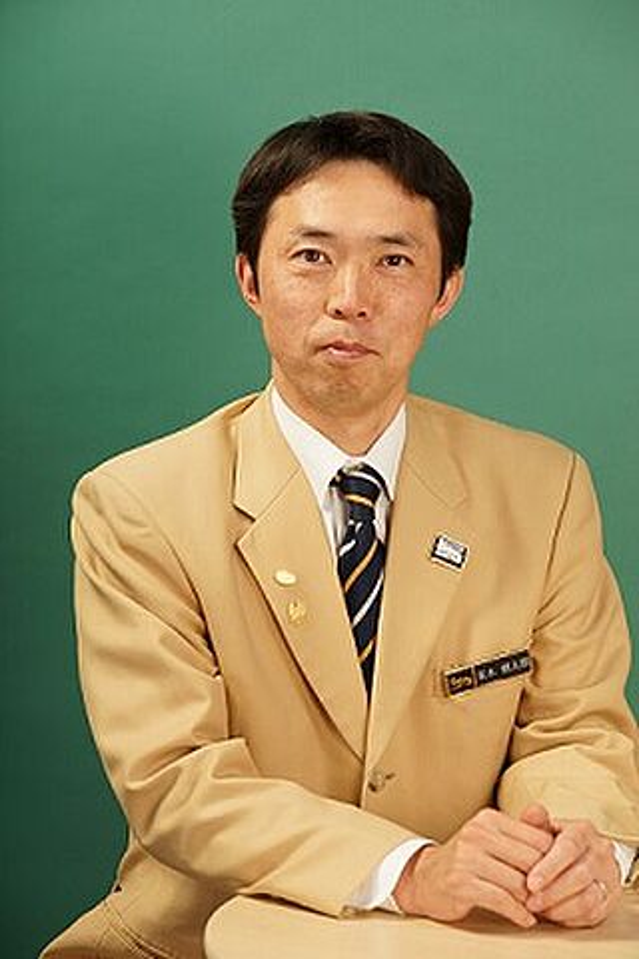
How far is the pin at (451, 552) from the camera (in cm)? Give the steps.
Edge pixels: (431, 546), (467, 558)
True span ≈ 2.9 cm
Span in the image = √((467 - 431)² + (558 - 546)²) = 38 px
Focal length ≈ 3190 px
Distance = focal length · true span / span in the image = 3190 · 2.9 / 38 = 243.4 cm
